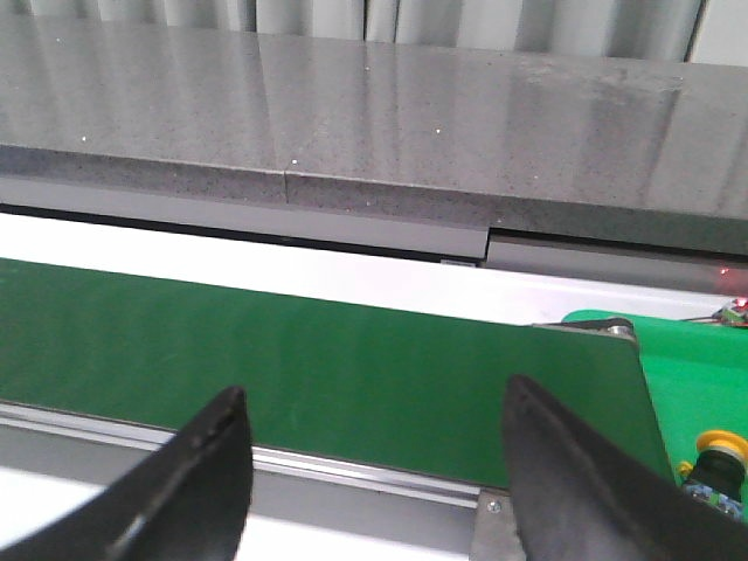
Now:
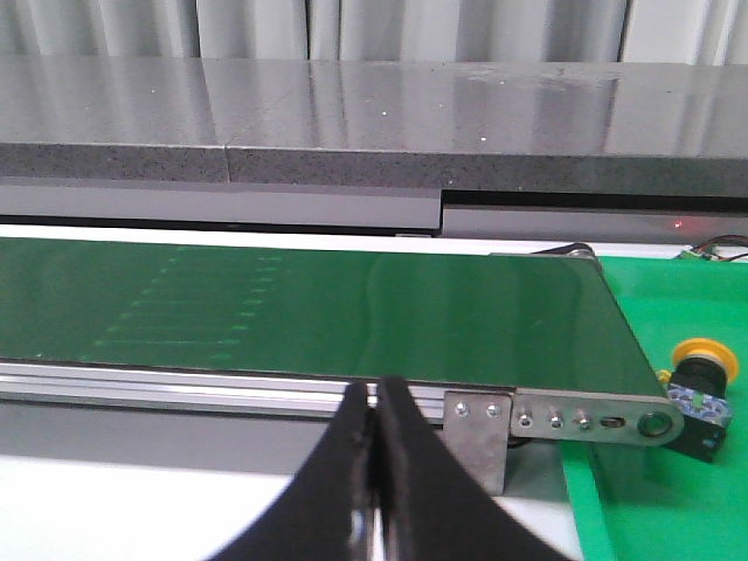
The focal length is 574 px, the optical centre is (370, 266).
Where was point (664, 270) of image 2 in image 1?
[701, 338]
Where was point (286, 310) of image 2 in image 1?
[340, 379]
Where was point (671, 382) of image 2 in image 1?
[691, 477]
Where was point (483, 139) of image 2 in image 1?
[535, 177]
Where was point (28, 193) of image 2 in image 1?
[98, 196]
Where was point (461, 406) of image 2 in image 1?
[493, 504]
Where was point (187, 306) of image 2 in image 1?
[251, 367]
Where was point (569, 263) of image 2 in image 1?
[608, 344]
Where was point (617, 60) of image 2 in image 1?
[686, 55]
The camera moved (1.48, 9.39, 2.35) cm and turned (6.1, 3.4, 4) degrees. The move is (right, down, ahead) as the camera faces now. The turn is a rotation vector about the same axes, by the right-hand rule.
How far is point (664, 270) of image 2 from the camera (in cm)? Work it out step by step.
In image 1: (701, 338)
Lens distortion: small
With the camera's turn undone = (701, 338) rotated by (-6.1, -3.4, -4) degrees = (668, 376)
Disparity in y = 376 - 270 = 106 px
Pixels from centre = 376 - 266 = 110 px
Depth = (focal length * move down - pixels from centre * move ahead) / disparity = (574 * 9.39 - 110 * 2.35) / 106 = (5389.86 - 258.5) / 106 = 5131.36 / 106 = 48.4 cm
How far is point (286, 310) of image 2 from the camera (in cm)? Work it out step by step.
In image 1: (340, 379)
Lens distortion: small
With the camera's turn undone = (340, 379) rotated by (-6.1, -3.4, -4) degrees = (315, 448)
Disparity in y = 448 - 310 = 138 px
Pixels from centre = 448 - 266 = 182 px
Depth = (focal length * move down - pixels from centre * move ahead) / disparity = (574 * 9.39 - 182 * 2.35) / 138 = (5389.86 - 427.7) / 138 = 4962.16 / 138 = 36.0 cm
